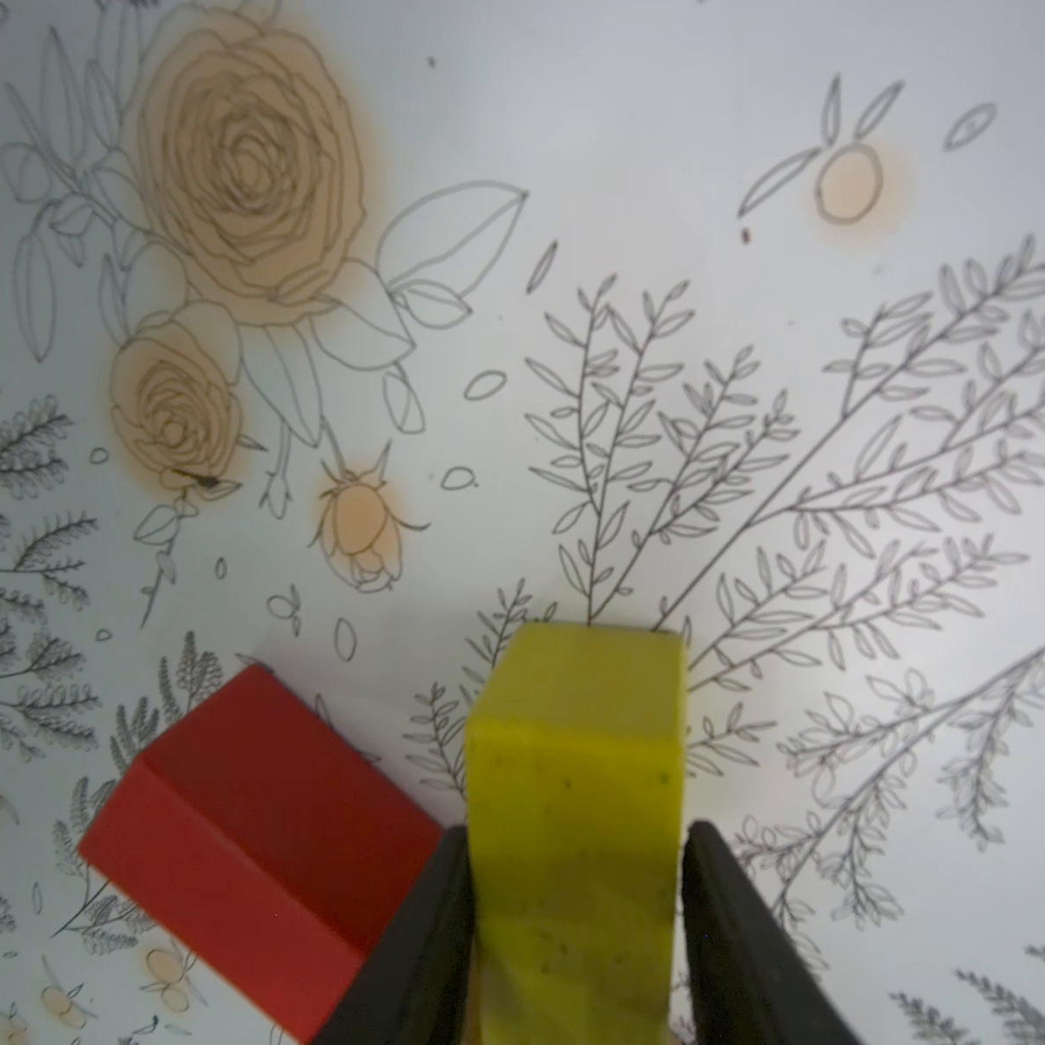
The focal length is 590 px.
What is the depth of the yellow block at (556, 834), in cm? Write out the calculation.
True size ≈ 2.9 cm
Edges: (468, 832), (680, 837)
Size in pixels = √((680 - 468)² + (837 - 832)²) = 212 px
Depth = focal length · true size / size in pixels = 590 · 2.9 / 212 = 8.1 cm
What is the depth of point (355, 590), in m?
0.110
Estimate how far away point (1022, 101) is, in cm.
7.2
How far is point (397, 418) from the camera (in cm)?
9.9
